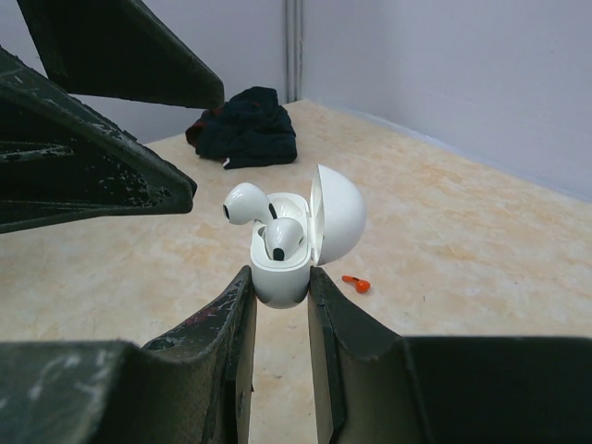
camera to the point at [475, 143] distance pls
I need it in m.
0.640 m
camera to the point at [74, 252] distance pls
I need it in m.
0.446 m
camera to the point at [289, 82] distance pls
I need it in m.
0.924 m
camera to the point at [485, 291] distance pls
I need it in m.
0.389 m
